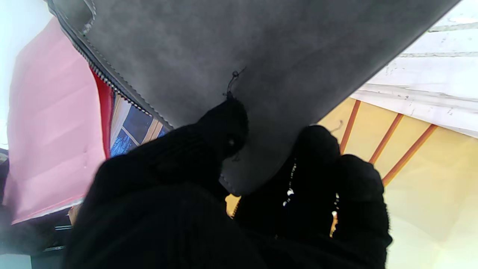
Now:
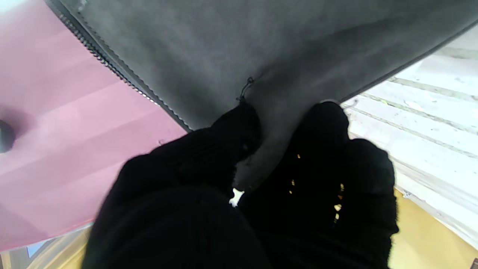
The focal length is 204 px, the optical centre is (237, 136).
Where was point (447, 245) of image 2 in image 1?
out of view
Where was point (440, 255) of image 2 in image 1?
out of view
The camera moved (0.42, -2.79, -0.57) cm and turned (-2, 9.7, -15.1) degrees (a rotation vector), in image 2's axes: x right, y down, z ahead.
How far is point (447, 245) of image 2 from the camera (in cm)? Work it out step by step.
Match in image 1: out of view, so can't triangulate
Depth by eye ≈ 41.0 cm
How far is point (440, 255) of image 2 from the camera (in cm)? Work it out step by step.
Match in image 1: out of view, so can't triangulate
Depth by eye ≈ 40.3 cm
